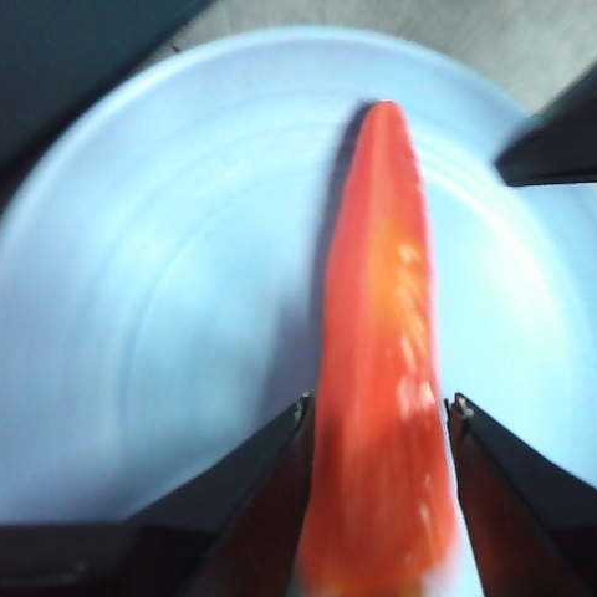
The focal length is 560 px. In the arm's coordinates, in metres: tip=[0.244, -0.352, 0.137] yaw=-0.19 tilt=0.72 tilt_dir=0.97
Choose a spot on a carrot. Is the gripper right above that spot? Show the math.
Carrot: at (376, 411)
Going straight down, the gripper lands at: (358, 440)
Error right in the image ≈ 0.006 m
Error up in the image ≈ 0.008 m
Image right, in the arm's axes = (cos(yaw), sin(yaw)) = (cos(-0.19), sin(-0.19)) = (0.982, -0.189)
Image up, in the arm's axes = (-sin(yaw), cos(yaw)) = (0.189, 0.982)
Move = error right × image right + error up × image up = 0.006 × (0.982, -0.189) + 0.008 × (0.189, 0.982) = (0.007, 0.007) m
New position = tip + move = (0.244, -0.352) + (0.007, 0.007) = (0.251, -0.345) m
Length of the move = √(0.007² + 0.007²) = 0.010 m
Lined up (within 0.02 m)? 0.010 < 0.02, so yes
